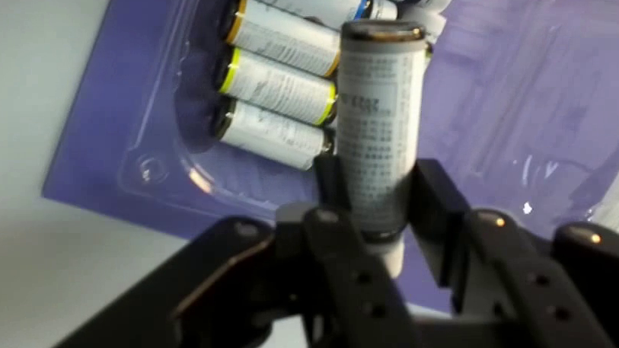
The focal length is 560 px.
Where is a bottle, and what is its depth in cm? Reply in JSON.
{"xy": [381, 99], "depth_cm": 14.8}
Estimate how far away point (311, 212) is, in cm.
12.8
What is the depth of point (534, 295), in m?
0.094
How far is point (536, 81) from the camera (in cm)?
32.8
